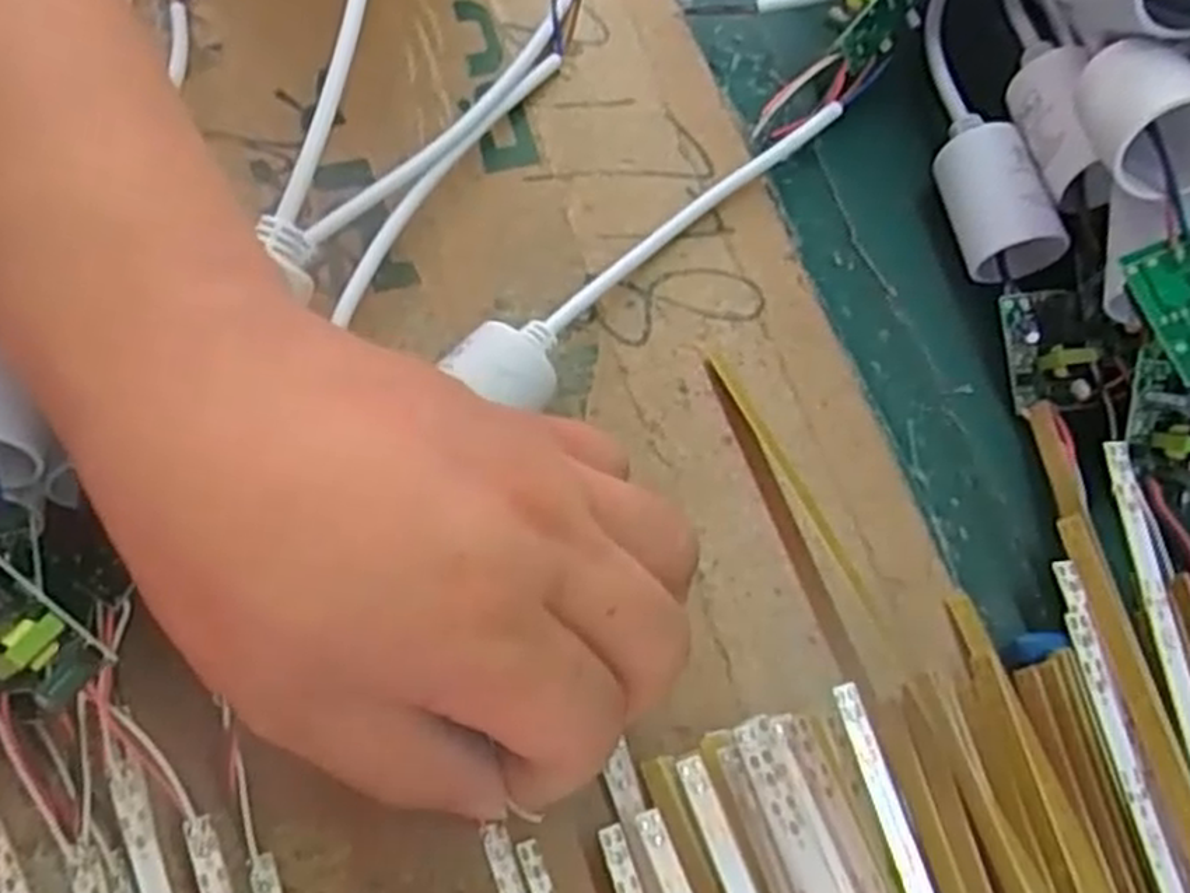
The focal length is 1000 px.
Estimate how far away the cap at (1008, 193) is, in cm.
31.5
